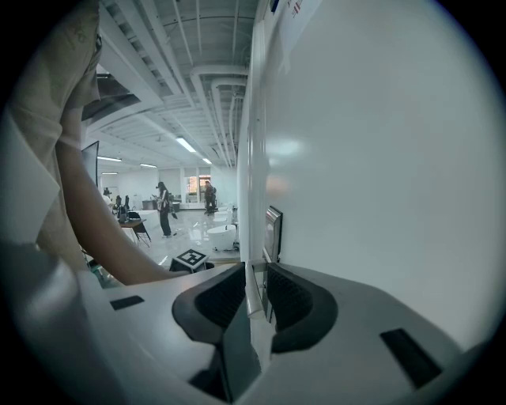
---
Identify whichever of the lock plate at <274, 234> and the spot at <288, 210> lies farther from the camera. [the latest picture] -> The lock plate at <274, 234>.
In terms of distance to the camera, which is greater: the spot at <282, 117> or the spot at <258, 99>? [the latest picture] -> The spot at <258, 99>.
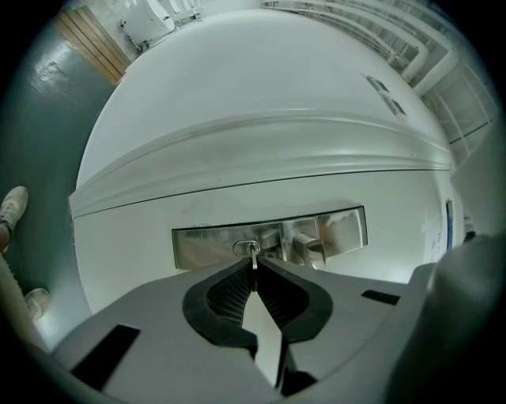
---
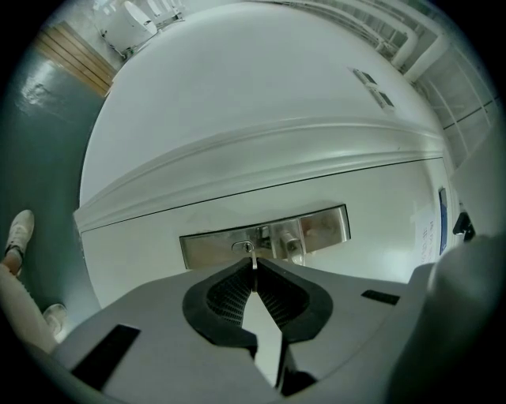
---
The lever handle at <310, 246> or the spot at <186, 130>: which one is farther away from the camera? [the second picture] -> The spot at <186, 130>.
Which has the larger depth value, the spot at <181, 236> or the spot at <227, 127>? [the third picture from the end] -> The spot at <181, 236>.
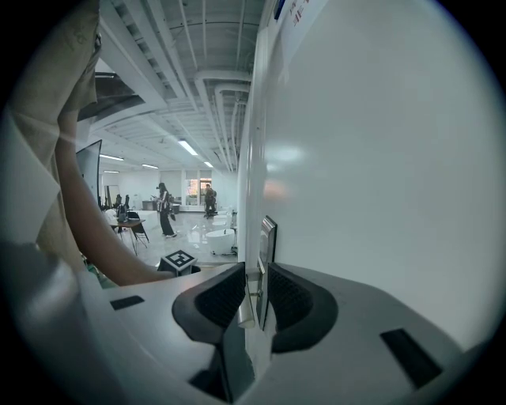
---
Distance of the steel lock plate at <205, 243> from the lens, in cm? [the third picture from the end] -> ~16.7cm.
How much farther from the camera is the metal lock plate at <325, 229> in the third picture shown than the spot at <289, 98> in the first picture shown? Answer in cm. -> 4.1cm.
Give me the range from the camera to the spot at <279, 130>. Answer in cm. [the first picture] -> ~19.8cm.
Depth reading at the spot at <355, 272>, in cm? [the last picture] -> ~5.6cm.
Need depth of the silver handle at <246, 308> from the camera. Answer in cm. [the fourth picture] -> ~15.8cm.
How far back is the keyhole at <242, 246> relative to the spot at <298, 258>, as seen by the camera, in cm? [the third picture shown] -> ~5.9cm.
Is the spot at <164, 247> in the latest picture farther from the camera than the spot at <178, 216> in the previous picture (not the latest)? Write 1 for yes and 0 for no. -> 1
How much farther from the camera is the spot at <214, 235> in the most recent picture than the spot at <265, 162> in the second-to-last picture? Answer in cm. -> 240.6cm.
